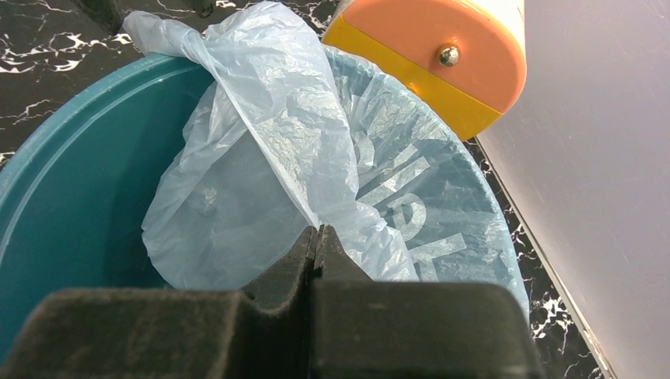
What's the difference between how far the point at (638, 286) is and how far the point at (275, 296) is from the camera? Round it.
44 cm

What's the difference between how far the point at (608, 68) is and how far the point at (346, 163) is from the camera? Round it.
30 cm

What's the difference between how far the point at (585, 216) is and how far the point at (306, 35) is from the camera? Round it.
38 cm

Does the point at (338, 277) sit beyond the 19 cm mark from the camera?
No

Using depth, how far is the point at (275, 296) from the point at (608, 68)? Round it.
58 cm

